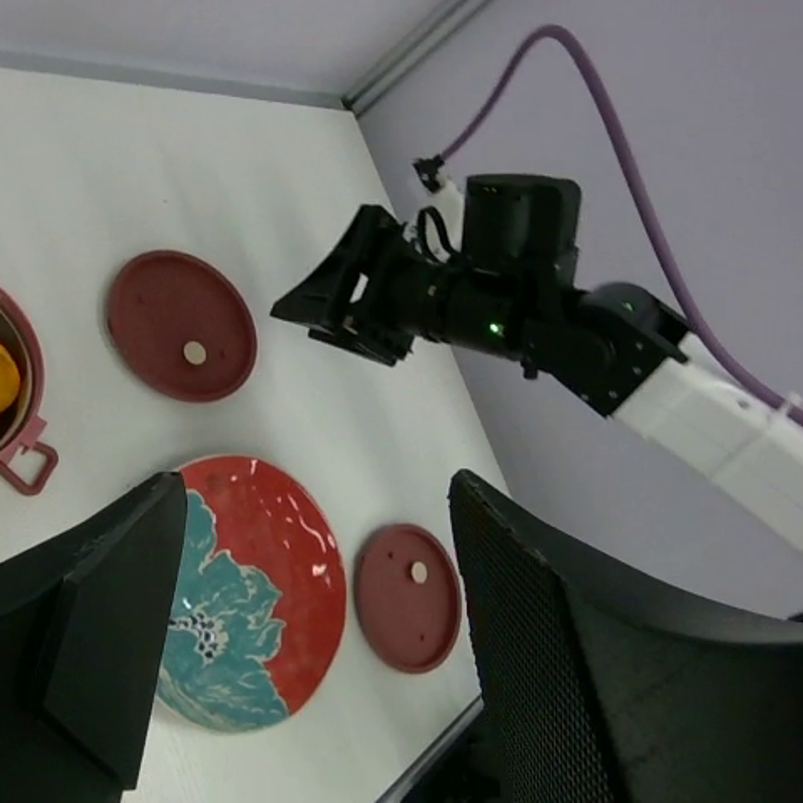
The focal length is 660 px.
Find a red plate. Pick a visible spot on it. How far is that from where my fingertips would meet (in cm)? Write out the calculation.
Where the fingertips would meet: pixel (312, 486), depth ≈ 14.9 cm
Red plate: pixel (183, 327), depth ≈ 58.3 cm
Ahead = object depth - fingertip depth = 58.3 - 14.9 = 43.4 cm
Right of the fingertips ≈ -11.2 cm
Down from the fingertips ≈ -8.6 cm
Total distance = √(ahead² + right² + down²) = √(43.4² + (-11.2)² + (-8.6)²) = 45.6 cm
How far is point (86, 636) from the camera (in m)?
0.089
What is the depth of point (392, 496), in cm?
69.3
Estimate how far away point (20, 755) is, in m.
0.072
